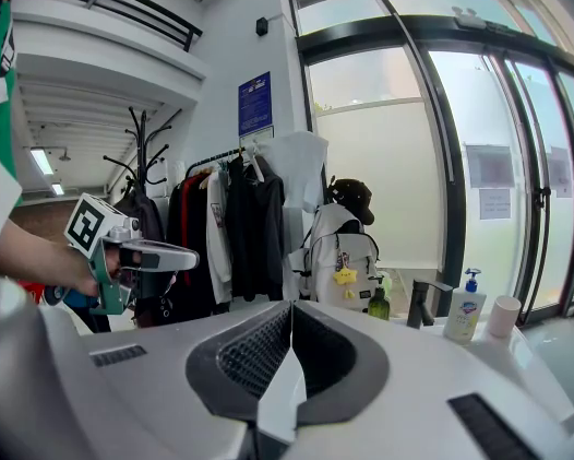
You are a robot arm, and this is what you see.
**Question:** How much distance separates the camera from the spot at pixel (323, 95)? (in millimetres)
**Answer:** 1129 millimetres or so.

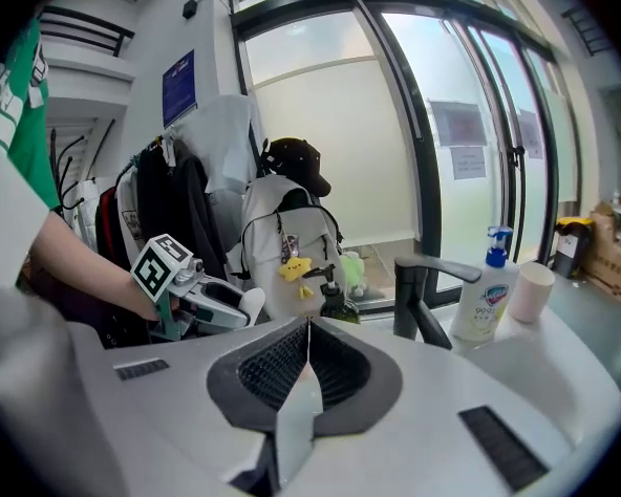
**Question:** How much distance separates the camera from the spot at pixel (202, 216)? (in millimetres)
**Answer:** 511 millimetres or so.

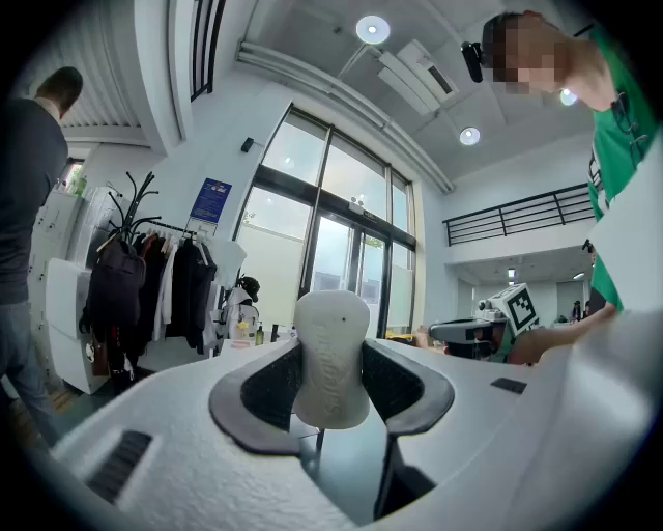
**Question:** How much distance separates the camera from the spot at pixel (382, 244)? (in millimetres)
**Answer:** 2940 millimetres or so.

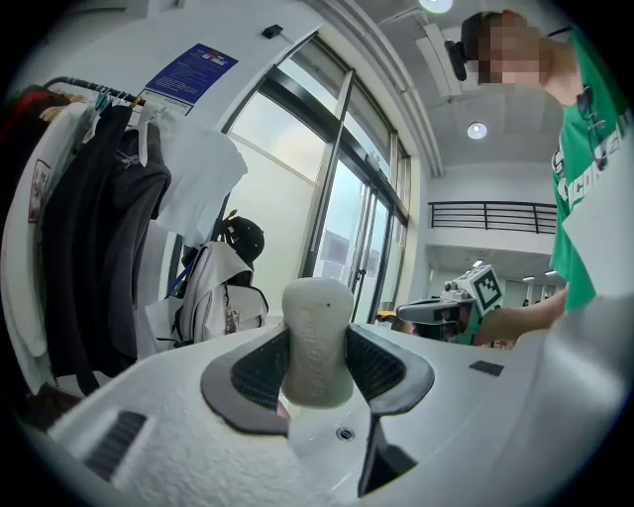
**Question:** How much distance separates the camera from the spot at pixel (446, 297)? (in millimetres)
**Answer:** 244 millimetres or so.

